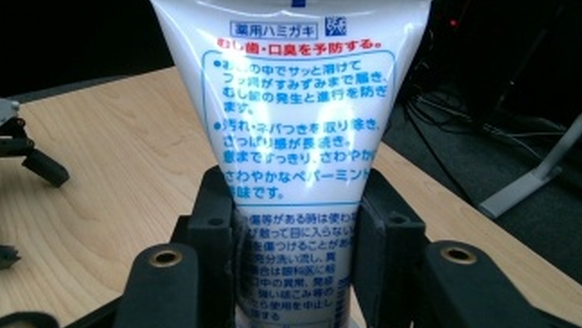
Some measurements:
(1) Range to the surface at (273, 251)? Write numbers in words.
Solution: eight centimetres
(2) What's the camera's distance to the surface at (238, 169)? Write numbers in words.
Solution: eight centimetres
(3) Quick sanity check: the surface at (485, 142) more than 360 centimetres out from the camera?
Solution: no
